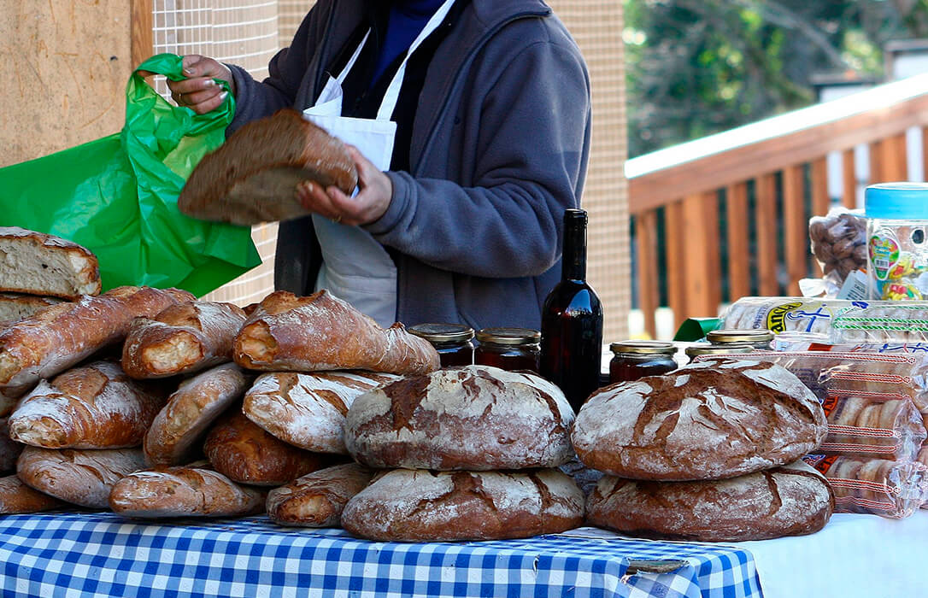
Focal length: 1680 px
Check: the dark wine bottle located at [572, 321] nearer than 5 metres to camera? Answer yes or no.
yes

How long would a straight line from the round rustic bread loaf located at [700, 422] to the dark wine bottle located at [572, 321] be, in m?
0.41 metres

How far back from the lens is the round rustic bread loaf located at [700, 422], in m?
2.15 metres

